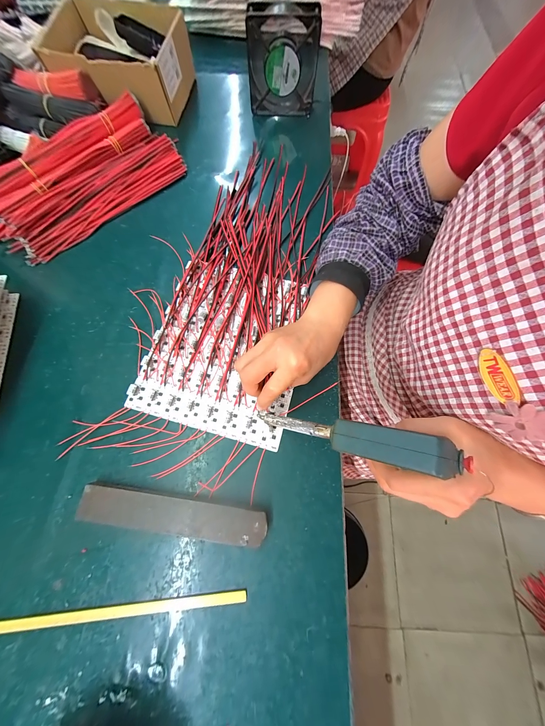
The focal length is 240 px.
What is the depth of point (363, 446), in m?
0.202
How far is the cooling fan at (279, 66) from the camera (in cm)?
41.6
